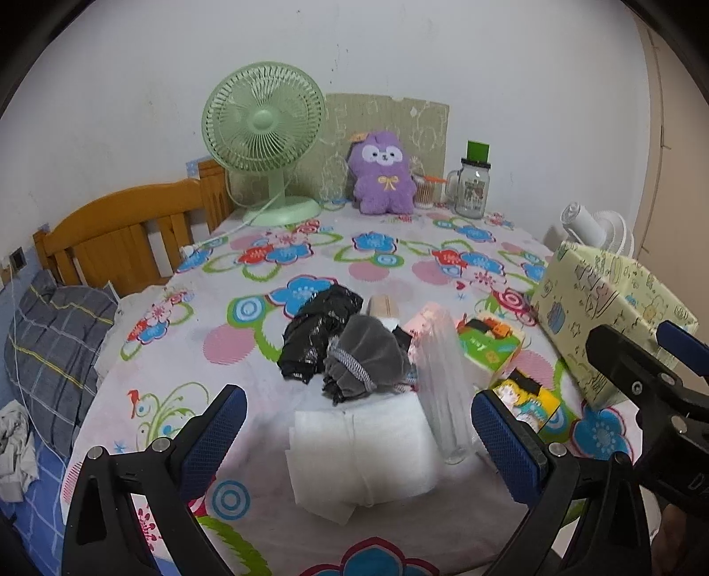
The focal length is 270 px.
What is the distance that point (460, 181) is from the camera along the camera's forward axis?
0.55 meters

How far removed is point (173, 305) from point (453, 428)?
0.33 meters

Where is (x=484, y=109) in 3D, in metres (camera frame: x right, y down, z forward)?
(0.345, -0.547, 0.534)

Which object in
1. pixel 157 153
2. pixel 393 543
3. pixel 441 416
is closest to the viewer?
pixel 393 543

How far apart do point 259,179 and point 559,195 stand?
0.95 meters

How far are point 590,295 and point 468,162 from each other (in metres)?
0.46

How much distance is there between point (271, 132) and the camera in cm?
36.6

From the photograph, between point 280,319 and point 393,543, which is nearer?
point 393,543

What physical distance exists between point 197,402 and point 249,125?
40.9cm

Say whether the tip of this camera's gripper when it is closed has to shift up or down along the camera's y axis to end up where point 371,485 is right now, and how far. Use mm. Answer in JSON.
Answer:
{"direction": "down", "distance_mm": 60}

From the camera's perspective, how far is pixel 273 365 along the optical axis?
0.741 feet

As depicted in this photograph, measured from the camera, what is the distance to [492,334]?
22.4 cm

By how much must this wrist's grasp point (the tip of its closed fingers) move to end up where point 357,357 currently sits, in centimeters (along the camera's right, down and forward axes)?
(0.0, -0.3, 5.2)

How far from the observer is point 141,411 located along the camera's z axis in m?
0.17

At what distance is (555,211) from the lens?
72.6 centimetres

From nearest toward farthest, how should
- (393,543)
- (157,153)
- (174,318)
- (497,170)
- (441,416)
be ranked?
(393,543), (441,416), (174,318), (157,153), (497,170)

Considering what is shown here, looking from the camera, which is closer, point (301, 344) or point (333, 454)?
point (333, 454)

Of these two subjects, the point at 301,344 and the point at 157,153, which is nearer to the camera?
the point at 301,344

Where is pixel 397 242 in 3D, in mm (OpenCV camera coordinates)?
(66, -112, 439)

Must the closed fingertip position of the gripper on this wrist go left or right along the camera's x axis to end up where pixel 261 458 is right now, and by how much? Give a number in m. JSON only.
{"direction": "left", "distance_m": 0.065}

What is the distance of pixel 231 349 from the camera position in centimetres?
23.9

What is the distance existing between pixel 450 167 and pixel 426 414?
2.238 feet

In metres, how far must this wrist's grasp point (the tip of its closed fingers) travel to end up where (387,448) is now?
0.05

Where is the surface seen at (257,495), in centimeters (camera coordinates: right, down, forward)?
(-6.3, 11.7, 13.5)

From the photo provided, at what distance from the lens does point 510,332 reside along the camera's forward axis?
0.23 m

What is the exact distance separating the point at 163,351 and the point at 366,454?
0.23 m

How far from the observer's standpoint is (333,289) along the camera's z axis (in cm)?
26.7
